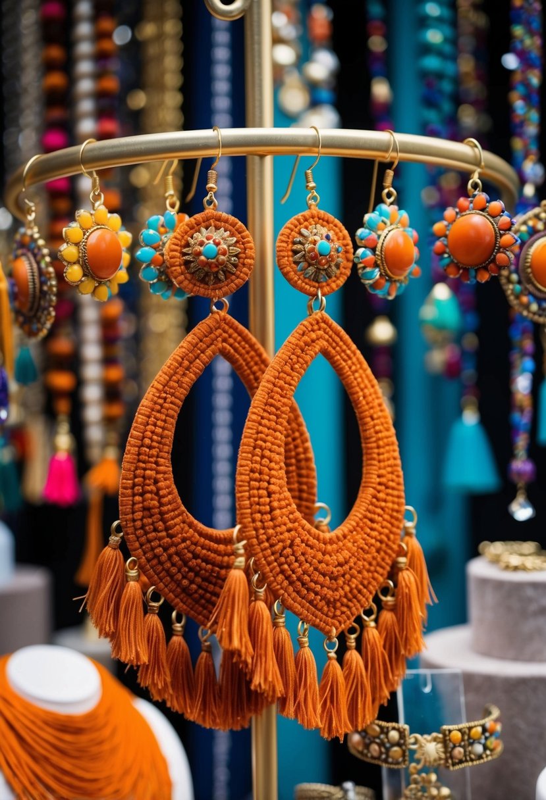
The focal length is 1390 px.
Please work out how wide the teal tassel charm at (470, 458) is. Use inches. 0.7 inches wide.
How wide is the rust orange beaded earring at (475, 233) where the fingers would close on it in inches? 0.7 inches wide.
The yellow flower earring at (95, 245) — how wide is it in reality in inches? Something like 0.6 inches.
